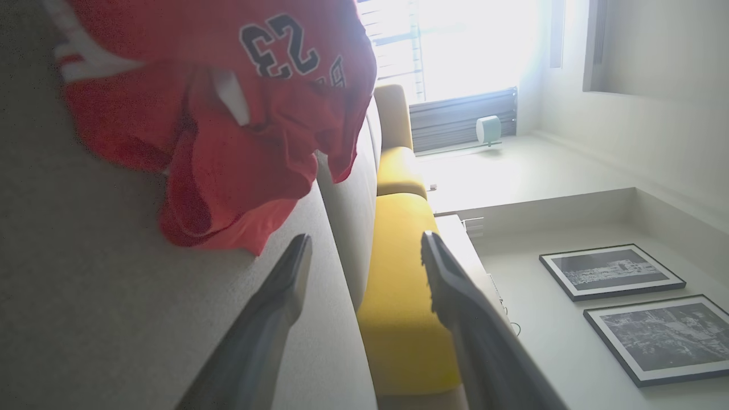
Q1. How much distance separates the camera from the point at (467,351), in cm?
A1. 6.6 centimeters.

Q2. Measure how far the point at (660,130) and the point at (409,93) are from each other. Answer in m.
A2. 2.600 meters.

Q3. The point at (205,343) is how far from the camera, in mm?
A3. 185 millimeters.

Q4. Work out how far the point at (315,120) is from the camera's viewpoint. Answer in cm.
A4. 18.6 centimeters.

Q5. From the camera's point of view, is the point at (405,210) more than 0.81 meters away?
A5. Yes.

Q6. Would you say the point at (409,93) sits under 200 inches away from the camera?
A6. Yes.

